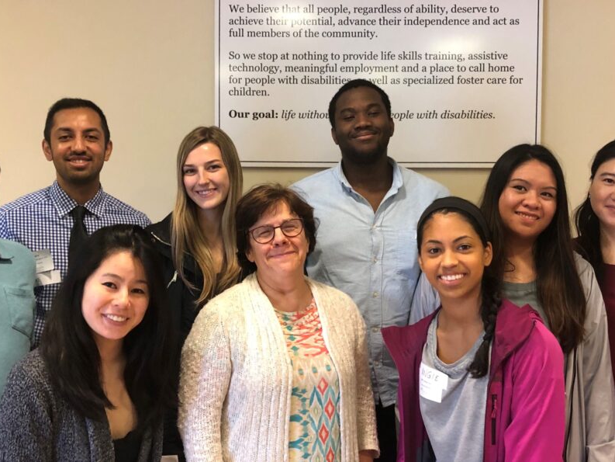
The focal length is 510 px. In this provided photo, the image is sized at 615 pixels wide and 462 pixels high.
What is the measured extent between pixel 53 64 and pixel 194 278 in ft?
5.66

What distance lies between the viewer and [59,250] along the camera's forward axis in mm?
2140

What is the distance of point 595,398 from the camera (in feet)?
5.93

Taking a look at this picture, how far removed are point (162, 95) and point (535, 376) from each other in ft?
7.61

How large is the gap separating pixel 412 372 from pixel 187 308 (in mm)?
856

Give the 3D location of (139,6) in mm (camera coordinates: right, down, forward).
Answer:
(-935, -1250, 2810)

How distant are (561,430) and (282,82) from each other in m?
2.11

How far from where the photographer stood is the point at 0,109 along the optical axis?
111 inches

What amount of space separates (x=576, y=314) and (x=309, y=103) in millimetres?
1715

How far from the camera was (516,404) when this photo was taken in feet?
4.94

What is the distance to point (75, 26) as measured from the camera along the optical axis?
2.81 m

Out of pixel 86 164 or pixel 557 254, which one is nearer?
pixel 557 254

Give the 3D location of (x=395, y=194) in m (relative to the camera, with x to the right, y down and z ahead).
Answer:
(0.39, -0.16, 2.28)

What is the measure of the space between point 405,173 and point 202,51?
53.4 inches

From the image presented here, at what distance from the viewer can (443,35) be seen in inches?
110

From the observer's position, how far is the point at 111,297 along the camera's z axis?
1397 mm

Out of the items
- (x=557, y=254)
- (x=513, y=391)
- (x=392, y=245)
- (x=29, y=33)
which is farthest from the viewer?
(x=29, y=33)

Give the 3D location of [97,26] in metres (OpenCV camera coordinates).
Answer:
(-1.17, -1.14, 2.81)

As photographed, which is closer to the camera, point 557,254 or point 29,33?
point 557,254

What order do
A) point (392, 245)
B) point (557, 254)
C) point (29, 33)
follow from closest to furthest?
point (557, 254)
point (392, 245)
point (29, 33)

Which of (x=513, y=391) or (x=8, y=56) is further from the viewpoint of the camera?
(x=8, y=56)

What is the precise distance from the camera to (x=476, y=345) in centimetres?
160

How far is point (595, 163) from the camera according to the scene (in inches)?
84.5
